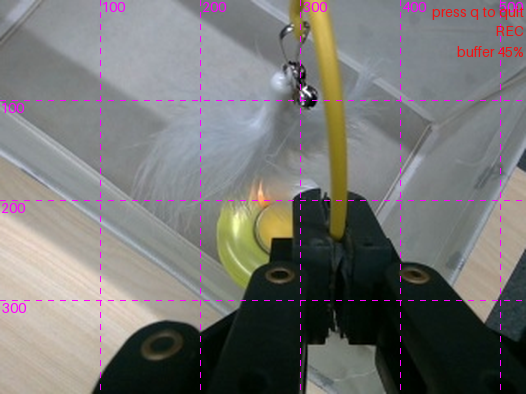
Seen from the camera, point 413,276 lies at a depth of 0.071 m.
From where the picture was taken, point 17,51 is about 0.414 m away.
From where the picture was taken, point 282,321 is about 0.061 m away.
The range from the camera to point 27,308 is 0.382 m.
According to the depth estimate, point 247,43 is 0.412 m from the camera.
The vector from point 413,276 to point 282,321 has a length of 0.030 m.
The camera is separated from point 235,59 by 0.409 m.
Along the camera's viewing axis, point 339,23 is 0.371 m out.
